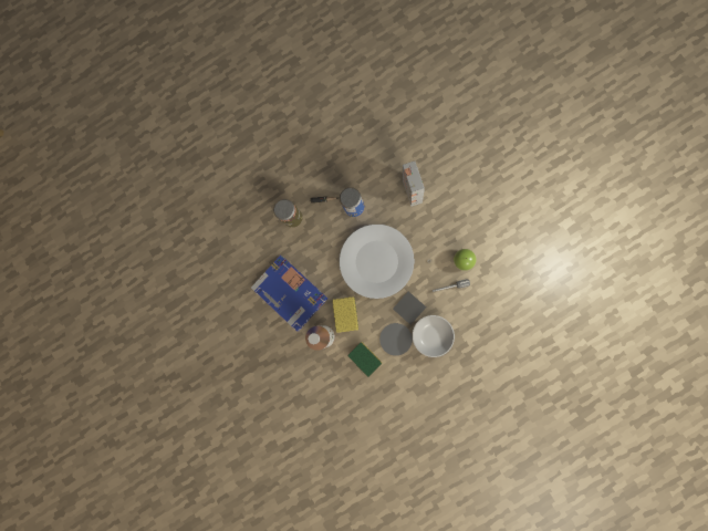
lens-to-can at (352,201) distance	1.43 m.
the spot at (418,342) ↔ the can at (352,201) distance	0.47 m.
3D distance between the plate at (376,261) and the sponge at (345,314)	0.20 m.
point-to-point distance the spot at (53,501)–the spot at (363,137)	1.55 m.
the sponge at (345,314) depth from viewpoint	1.47 m.
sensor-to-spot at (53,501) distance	1.54 m.
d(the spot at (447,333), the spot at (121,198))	1.18 m.
